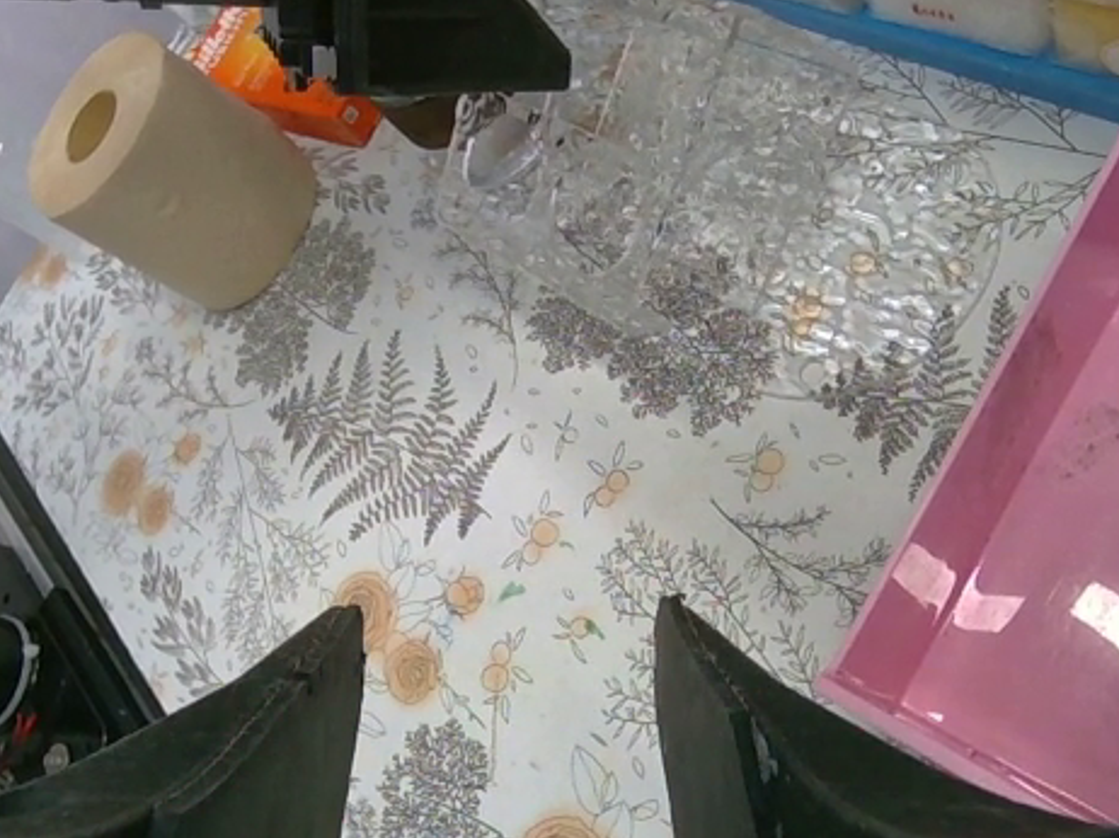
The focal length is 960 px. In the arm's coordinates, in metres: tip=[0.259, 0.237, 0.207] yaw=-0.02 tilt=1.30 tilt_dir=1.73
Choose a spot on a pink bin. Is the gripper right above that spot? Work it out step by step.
Pink bin: at (1083, 580)
Spot straight below the gripper: (840, 751)
Gap right in the picture: about 0.077 m
Gap up in the picture: about 0.043 m
Picture right, in the arm's axes = (cos(yaw), sin(yaw)) = (cos(-0.02), sin(-0.02)) = (1.000, -0.020)
Picture up, in the arm's axes = (-sin(yaw), cos(yaw)) = (0.020, 1.000)
Move = gap right * picture right + gap up * picture up = 0.077 * (1.000, -0.020) + 0.043 * (0.020, 1.000) = (0.078, 0.041) m
Goal = tip + move = (0.259, 0.237) + (0.078, 0.041) = (0.337, 0.278) m
Distance to move = sqrt(0.078^2 + 0.041^2) = 0.088 m
Lined up (within 0.02 m)? 0.088 >= 0.02, so no
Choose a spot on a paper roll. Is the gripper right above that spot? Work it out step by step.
Paper roll: at (153, 161)
Spot straight below the gripper: (840, 751)
Gap right in the picture: about -0.260 m
Gap up in the picture: about 0.281 m
Picture right, in the arm's axes = (cos(yaw), sin(yaw)) = (cos(-0.02), sin(-0.02)) = (1.000, -0.020)
Picture up, in the arm's axes = (-sin(yaw), cos(yaw)) = (0.020, 1.000)
Move = gap right * picture right + gap up * picture up = -0.260 * (1.000, -0.020) + 0.281 * (0.020, 1.000) = (-0.254, 0.286) m
Goal = tip + move = (0.259, 0.237) + (-0.254, 0.286) = (0.005, 0.523) m
Distance to move = sqrt((-0.254)^2 + 0.286^2) = 0.383 m
Lined up (within 0.02 m)? 0.383 >= 0.02, so no
